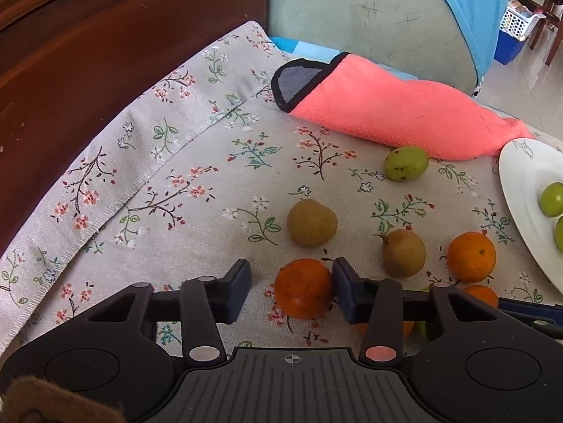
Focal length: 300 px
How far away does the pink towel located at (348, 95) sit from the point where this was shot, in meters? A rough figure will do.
0.25 m
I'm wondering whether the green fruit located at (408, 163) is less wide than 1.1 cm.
no
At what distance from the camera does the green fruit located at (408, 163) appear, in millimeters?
212 mm
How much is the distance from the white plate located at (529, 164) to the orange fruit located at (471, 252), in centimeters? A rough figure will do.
17 cm
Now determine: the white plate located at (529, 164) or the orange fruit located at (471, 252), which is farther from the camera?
the white plate
